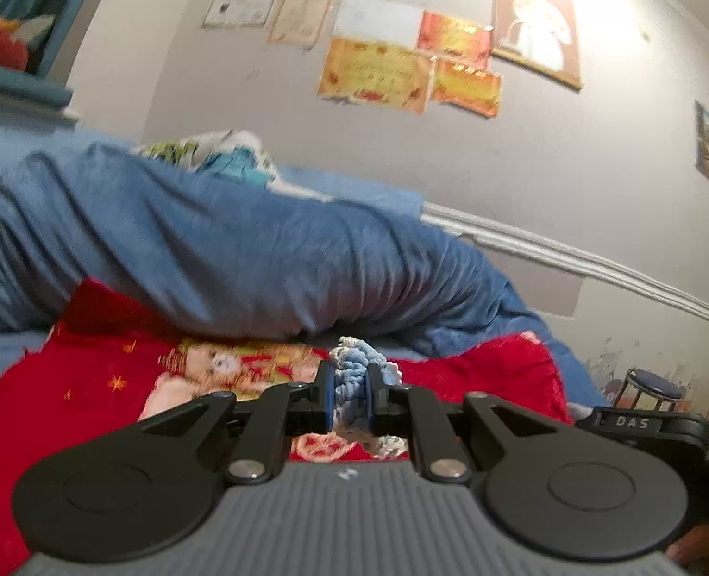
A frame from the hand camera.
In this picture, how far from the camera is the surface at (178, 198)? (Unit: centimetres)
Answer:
~51 centimetres
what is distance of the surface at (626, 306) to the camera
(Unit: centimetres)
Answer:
~117 centimetres
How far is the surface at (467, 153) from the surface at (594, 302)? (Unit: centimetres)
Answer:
~80 centimetres
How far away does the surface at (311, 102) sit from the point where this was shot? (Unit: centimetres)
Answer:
~107 centimetres
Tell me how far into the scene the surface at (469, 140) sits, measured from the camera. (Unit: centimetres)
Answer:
~109 centimetres
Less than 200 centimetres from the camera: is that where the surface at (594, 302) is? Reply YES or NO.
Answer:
YES
